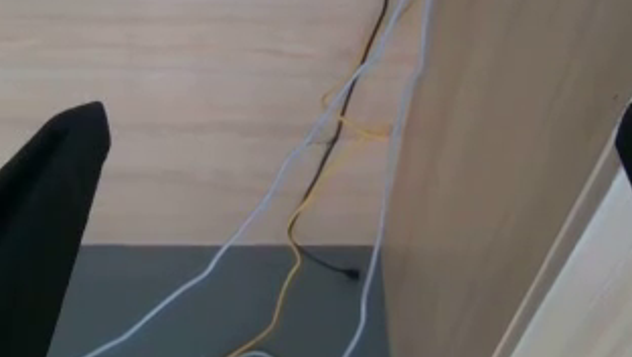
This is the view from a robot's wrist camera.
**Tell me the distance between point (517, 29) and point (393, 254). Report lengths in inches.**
Approx. 24.2 inches.

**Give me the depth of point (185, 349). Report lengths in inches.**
Approx. 46.3 inches.

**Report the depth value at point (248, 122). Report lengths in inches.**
Approx. 41.5 inches.

